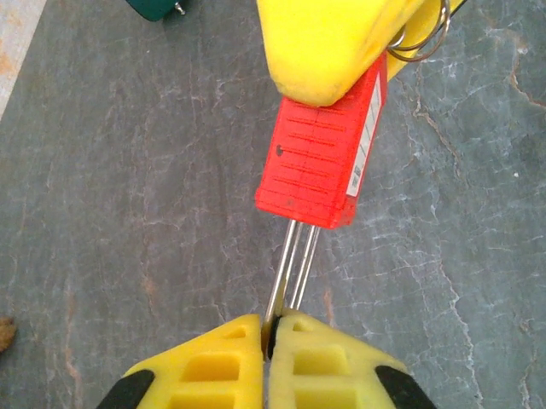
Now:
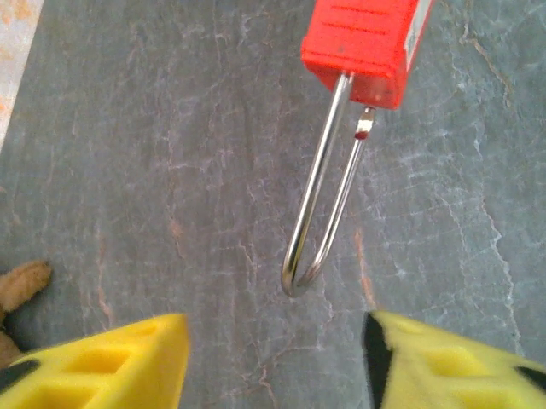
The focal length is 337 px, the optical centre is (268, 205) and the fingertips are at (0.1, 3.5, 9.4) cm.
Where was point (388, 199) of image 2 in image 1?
[355, 260]
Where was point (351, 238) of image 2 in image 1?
[320, 298]
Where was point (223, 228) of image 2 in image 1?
[197, 286]
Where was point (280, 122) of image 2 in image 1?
[252, 182]
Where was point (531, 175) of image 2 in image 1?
[482, 239]
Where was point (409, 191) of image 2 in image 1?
[374, 252]
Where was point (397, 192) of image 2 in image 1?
[363, 254]
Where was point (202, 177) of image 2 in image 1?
[176, 234]
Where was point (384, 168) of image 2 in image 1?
[350, 229]
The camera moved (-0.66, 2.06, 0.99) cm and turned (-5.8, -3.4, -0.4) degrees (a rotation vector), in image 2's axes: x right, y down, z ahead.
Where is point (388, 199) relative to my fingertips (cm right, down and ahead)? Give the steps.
Same point in image 1: (355, 260)
Lens distortion: small
Corrected for the turn = (355, 260) rotated by (5.8, 3.4, 0.4) degrees = (375, 227)
Parallax in y = 227 - 199 = 28 px
Pixels from centre = 227 - 205 = 22 px
Depth = (focal length * move down - pixels from centre * move ahead) / parallax = (337 * 2.06 - 22 * 0.99) / 28 = (694.22 - 21.78) / 28 = 672.44 / 28 = 24.0 cm
Right of the camera = (x - centre x) * depth / focal length = (388 - 268) * 24.0 / 337 = 8.5 cm
Down from the camera = (y - centre y) * depth / focal length = (199 - 205) * 24.0 / 337 = -0.4 cm
Offset = (right, down, depth) - fingertips = (8.5, -0.4, 24.0) - (0.1, 3.5, 9.4) = (8.4, -3.9, 14.6) cm
Would closing now pinch that exact spot? no
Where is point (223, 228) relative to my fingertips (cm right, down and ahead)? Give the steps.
Same point in image 1: (197, 286)
Lens distortion: small
Corrected for the turn = (197, 286) rotated by (5.8, 3.4, 0.4) degrees = (218, 250)
Parallax in y = 250 - 228 = 22 px
Pixels from centre = 250 - 205 = 45 px
Depth = (focal length * move down - pixels from centre * move ahead) / parallax = (337 * 2.06 - 45 * 0.99) / 22 = (694.22 - 44.55) / 22 = 649.67 / 22 = 29.5 cm
Right of the camera = (x - centre x) * depth / focal length = (223 - 268) * 29.5 / 337 = -3.9 cm
Down from the camera = (y - centre y) * depth / focal length = (228 - 205) * 29.5 / 337 = 2.0 cm
Offset = (right, down, depth) - fingertips = (-3.9, 2.0, 29.5) - (0.1, 3.5, 9.4) = (-4.0, -1.5, 20.1) cm
Would closing now pinch that exact spot? no
